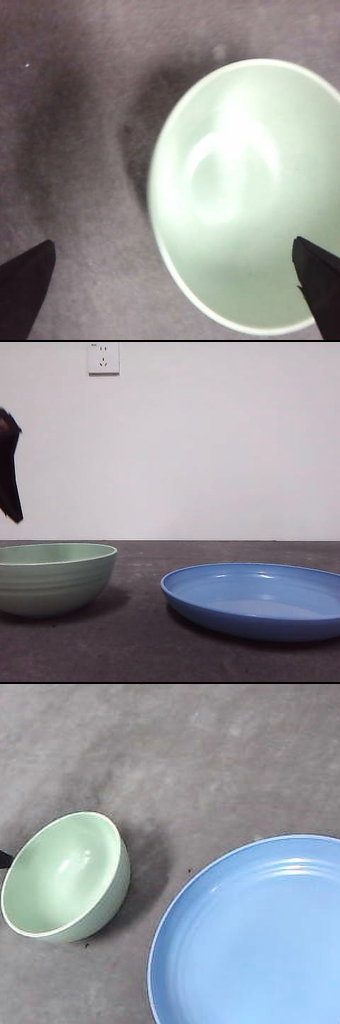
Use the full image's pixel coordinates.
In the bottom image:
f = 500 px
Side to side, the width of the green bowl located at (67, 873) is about 13.4 cm.
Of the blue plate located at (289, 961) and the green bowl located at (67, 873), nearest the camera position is the blue plate.
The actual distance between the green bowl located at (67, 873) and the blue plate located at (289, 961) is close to 26.7 cm.
